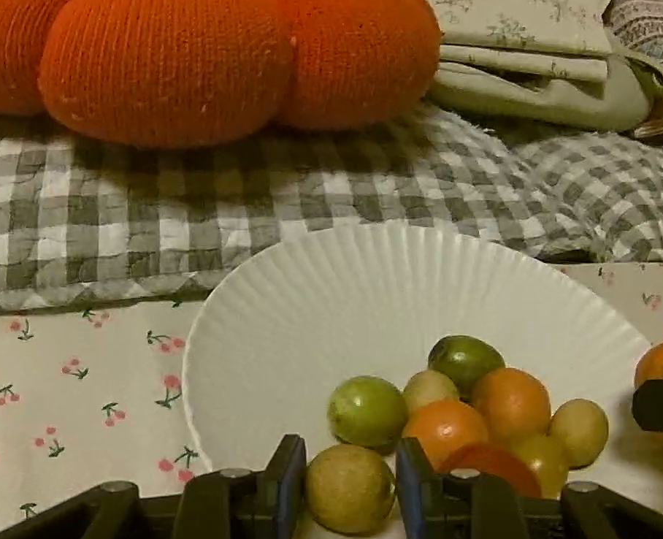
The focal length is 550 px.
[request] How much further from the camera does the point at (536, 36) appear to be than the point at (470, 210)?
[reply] Approximately 134 millimeters.
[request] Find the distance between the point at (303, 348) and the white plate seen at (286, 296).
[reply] approx 25 millimeters
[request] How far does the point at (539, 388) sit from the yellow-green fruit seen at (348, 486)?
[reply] ~102 millimeters
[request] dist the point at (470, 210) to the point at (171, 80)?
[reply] Around 190 millimeters.
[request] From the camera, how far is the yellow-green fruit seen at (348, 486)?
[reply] Somewhere near 141 millimeters.
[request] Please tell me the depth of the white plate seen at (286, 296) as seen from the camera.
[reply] I'd estimate 236 millimeters.
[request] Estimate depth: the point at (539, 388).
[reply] I'd say 203 millimeters.
